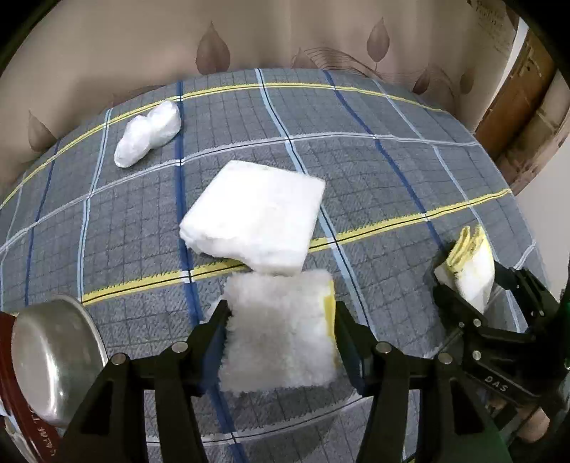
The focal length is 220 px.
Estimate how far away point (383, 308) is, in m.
0.135
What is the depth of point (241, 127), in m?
0.194
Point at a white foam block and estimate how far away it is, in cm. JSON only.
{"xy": [253, 217], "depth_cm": 12.3}
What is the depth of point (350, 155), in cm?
19.2
